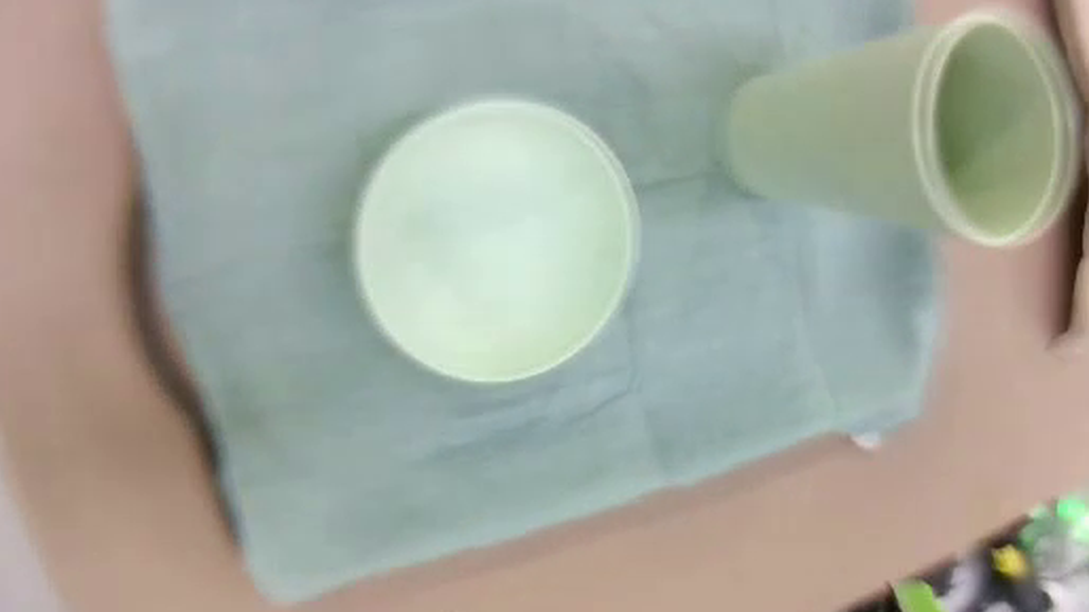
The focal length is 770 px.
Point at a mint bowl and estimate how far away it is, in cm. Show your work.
Pixel: (496, 240)
Edge pixels: (352, 241), (638, 241)
Size in the image = 638 - 352 = 286 px
True size ~ 12.8 cm
Depth = focal length * true size / size in the image = 770 * 12.8 / 286 = 34.5 cm
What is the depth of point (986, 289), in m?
0.521
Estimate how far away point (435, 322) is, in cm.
32.9
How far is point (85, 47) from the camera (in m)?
0.261
